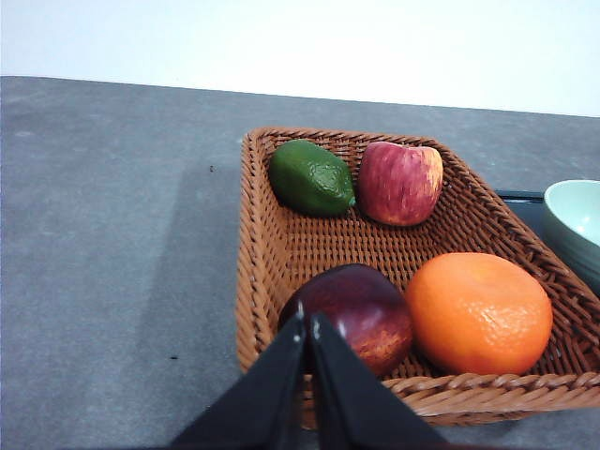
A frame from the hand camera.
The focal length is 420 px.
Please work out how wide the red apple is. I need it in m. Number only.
0.067
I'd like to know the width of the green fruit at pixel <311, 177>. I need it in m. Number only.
0.081
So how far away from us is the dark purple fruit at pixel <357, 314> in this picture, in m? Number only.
0.200
